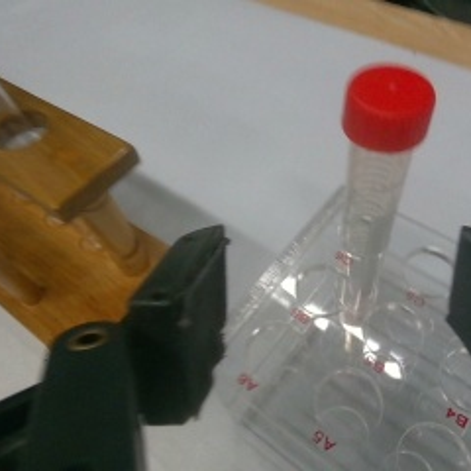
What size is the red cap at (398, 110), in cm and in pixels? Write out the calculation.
Physical size ≈ 1.9 cm
Opposite edges: (345, 100), (430, 117)
Size in pixels = sqrt((430 - 345)^2 + (117 - 100)^2) = 87 px
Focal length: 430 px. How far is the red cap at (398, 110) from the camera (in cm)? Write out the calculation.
Depth = focal length * physical size / size in pixels = 430 * 1.9 / 87 = 9.4 cm
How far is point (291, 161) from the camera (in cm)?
26.4
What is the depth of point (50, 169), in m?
0.145
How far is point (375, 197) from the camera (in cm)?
11.5
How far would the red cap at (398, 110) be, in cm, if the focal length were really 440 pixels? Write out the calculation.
Depth = focal length * physical size / size in pixels = 440 * 1.9 / 87 = 9.6 cm
